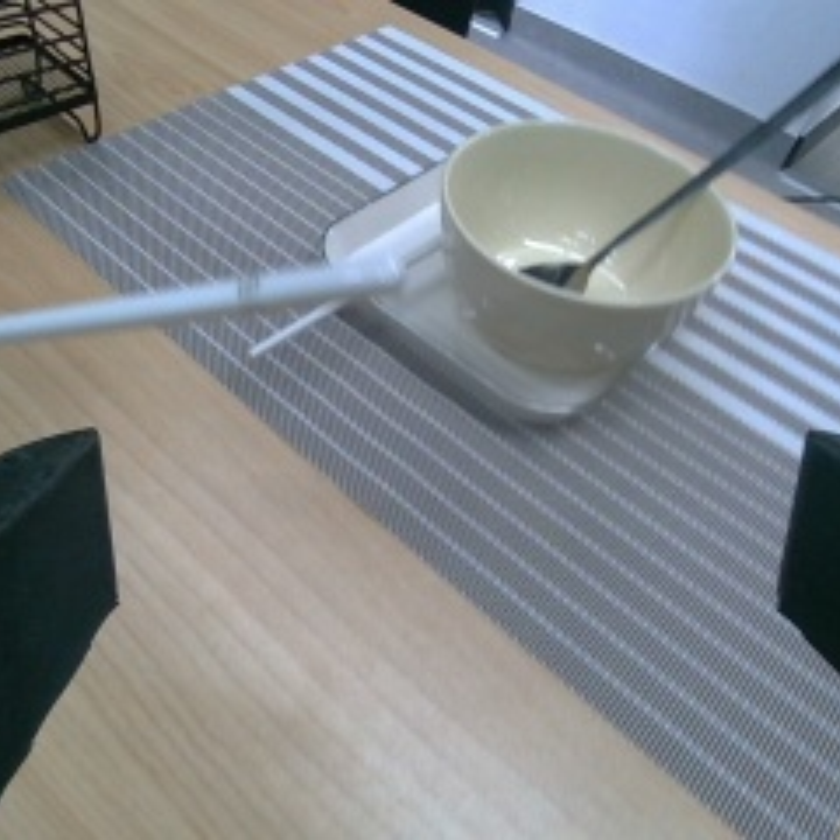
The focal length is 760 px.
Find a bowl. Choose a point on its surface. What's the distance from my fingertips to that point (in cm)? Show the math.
Where the fingertips would meet: pixel (436, 463), depth ≈ 11.2 cm
Bowl: pixel (551, 183), depth ≈ 35.4 cm
Forward = object depth − fingertip depth = 35.4 − 11.2 = 24.2 cm
Right of the fingertips ≈ 7.3 cm
Down from the fingertips ≈ -11.6 cm
Total distance = √(forward² + right² + down²) = √(24.2² + 7.3² + (-11.6)²) = 27.8 cm
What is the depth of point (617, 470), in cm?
30.7
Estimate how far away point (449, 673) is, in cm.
25.0
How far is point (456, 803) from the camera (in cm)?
22.5
